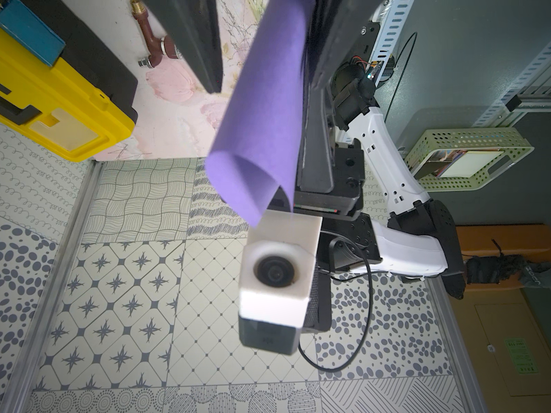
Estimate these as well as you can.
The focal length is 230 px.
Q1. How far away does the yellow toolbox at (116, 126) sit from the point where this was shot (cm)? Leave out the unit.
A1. 44.3

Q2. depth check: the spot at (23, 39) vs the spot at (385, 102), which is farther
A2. spot at (385, 102)

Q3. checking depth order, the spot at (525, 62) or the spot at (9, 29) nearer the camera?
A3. spot at (9, 29)

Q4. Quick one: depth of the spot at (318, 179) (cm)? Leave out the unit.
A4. 13.7

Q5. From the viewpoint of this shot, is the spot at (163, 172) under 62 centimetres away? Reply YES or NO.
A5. NO

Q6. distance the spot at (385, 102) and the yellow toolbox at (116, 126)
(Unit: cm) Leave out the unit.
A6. 64.0

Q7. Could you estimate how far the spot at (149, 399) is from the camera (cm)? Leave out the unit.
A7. 51.1

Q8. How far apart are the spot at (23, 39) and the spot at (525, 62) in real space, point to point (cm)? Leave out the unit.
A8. 96.7

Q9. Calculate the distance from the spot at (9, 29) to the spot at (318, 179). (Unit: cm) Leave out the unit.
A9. 47.4

